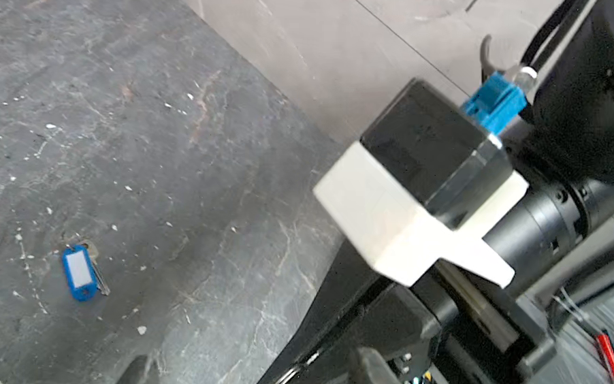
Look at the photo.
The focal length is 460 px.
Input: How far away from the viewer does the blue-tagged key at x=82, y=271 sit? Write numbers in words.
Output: sixteen inches
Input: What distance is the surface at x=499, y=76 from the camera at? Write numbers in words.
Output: five inches
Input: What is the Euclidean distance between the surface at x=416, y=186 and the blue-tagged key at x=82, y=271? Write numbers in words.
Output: fourteen inches
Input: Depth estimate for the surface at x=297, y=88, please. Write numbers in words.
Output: thirty-three inches
